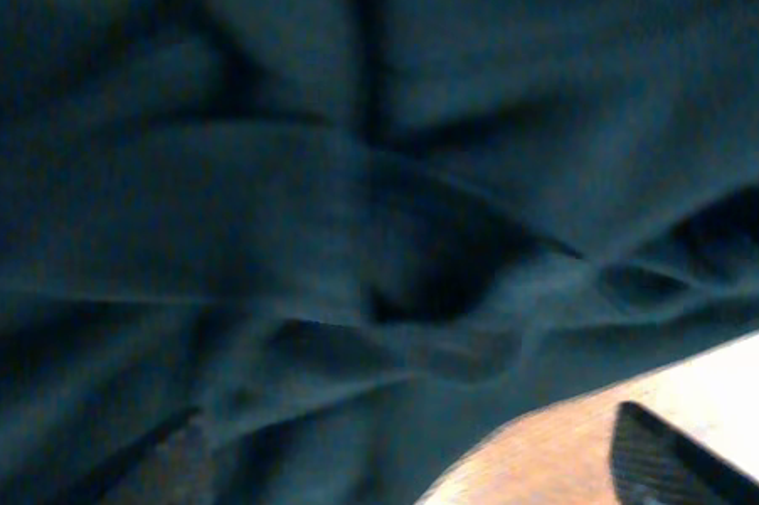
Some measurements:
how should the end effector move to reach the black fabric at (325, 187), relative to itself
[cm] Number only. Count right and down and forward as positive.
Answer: (-1.7, -3.3, 3.2)
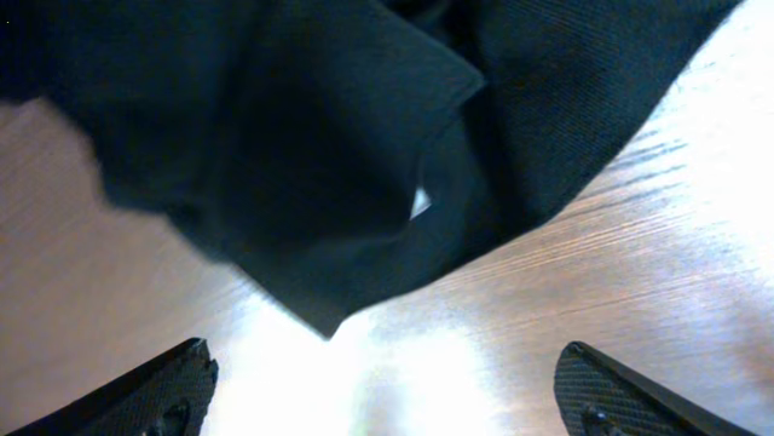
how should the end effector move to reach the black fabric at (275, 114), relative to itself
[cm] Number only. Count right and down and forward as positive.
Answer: (-4.7, -4.1, 9.9)
